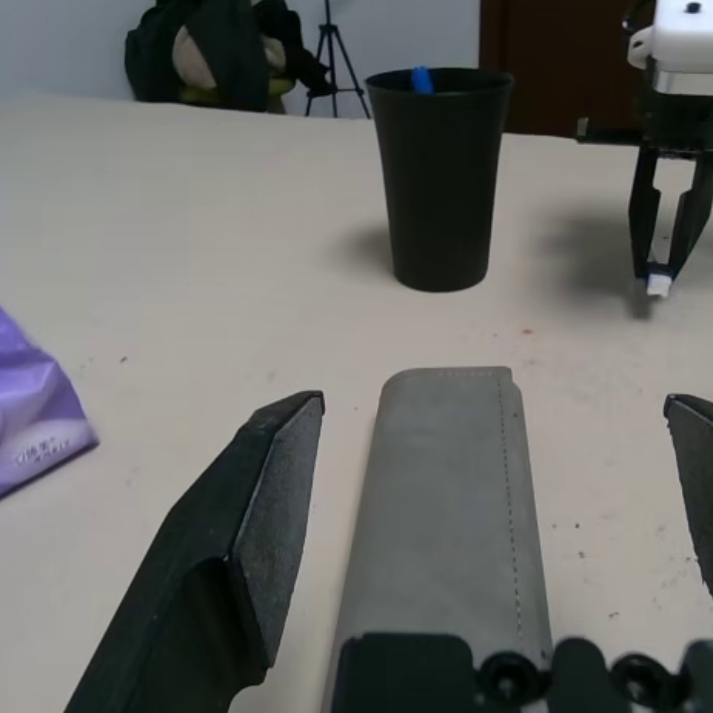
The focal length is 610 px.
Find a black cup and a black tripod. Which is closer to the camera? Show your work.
Black cup: at (441, 139), depth ~ 30.4 cm
Black tripod: at (328, 31), depth ~ 216.6 cm
Depths: 30.4 < 216.6
Answer: black cup
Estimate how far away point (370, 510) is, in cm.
18.8
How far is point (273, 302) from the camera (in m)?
0.353
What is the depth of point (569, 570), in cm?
19.7
